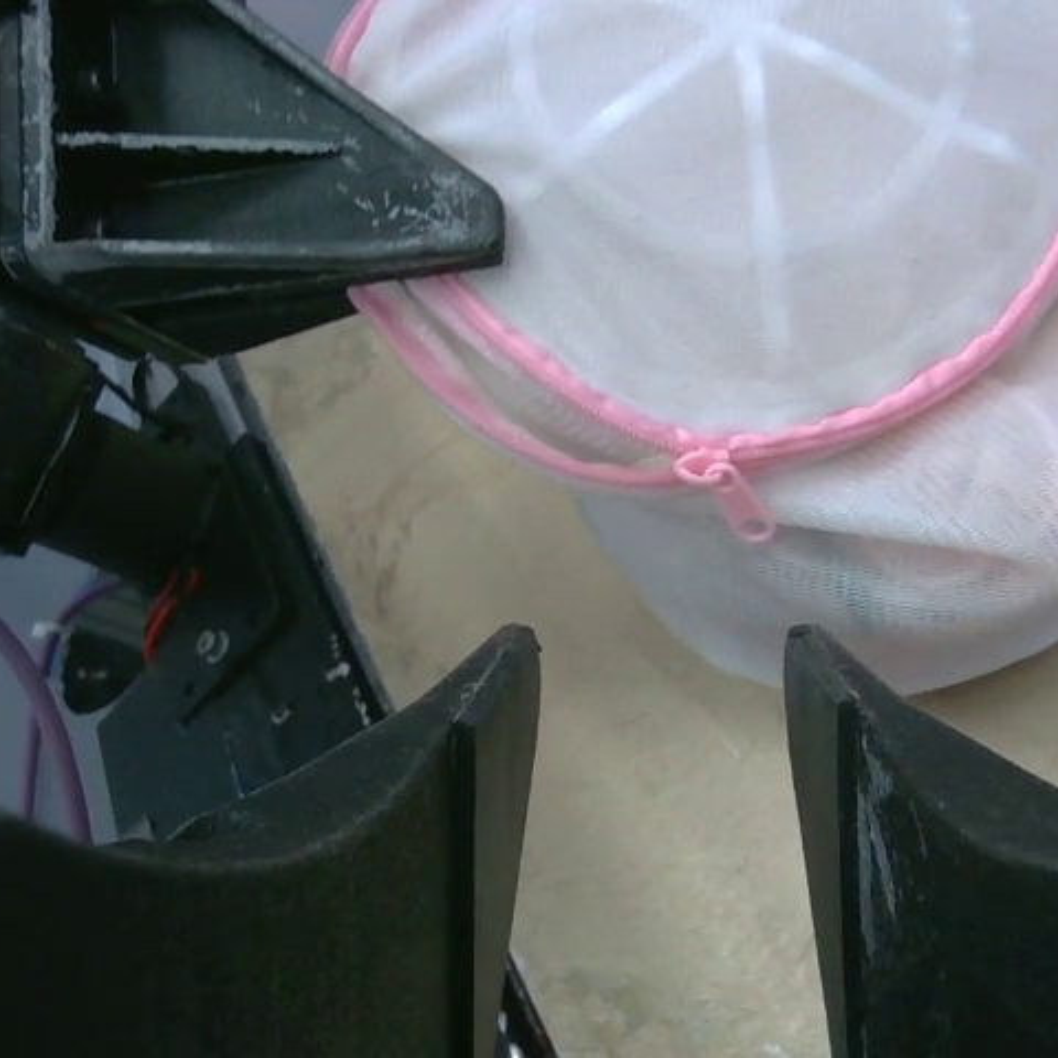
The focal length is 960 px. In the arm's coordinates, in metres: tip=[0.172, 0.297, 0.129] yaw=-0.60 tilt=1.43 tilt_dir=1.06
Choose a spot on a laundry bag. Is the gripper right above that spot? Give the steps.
Laundry bag: at (836, 331)
Spot straight below the gripper: (913, 803)
Offset right in the picture: about 0.028 m (measured parallel to the ground, though from here the point appears left of the landing spot)
Offset up in the picture: about 0.065 m
Picture right, in the arm's axes = (cos(yaw), sin(yaw)) = (cos(-0.60), sin(-0.60)) = (0.825, -0.565)
Picture up, in the arm's axes = (-sin(yaw), cos(yaw)) = (0.565, 0.825)
Move = offset right * picture right + offset up * picture up = 0.028 * (0.825, -0.565) + 0.065 * (0.565, 0.825) = (0.060, 0.038) m
Target = tip + move = (0.172, 0.297) + (0.060, 0.038) = (0.232, 0.335) m
Distance to move = sqrt(0.060^2 + 0.038^2) = 0.071 m
Lined up (within 0.02 m)? 0.071 >= 0.02, so no
